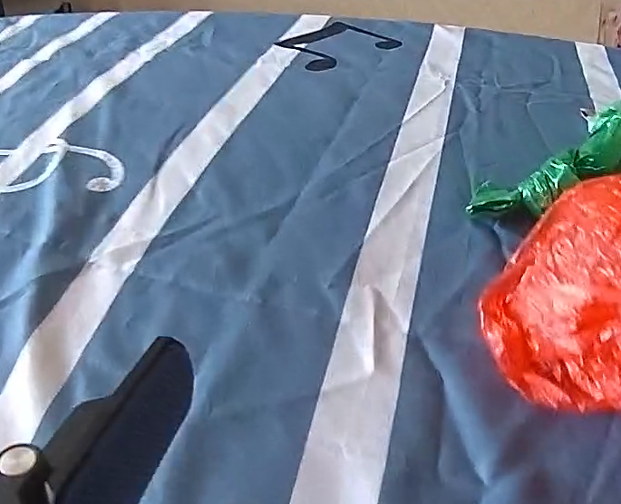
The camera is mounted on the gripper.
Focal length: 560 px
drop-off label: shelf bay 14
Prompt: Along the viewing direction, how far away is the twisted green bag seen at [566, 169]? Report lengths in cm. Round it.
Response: ~24 cm

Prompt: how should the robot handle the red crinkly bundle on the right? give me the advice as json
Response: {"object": "red crinkly bundle", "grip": "gentle", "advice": "close slowly around it and avoid squeezing hard, since the thin wrapping could tear"}

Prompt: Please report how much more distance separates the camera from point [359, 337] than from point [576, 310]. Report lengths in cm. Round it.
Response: ~5 cm

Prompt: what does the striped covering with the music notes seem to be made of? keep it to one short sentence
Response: it looks like a thin, creased fabric.

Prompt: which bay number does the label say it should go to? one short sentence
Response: it should go to shelf bay 14.

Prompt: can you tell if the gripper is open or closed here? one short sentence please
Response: i can't tell for sure, since only one dark finger of it is in view.

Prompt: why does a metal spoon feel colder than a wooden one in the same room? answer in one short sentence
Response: metal conducts heat away from your hand faster than wood does.

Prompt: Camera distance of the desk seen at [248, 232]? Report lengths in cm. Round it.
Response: ~27 cm

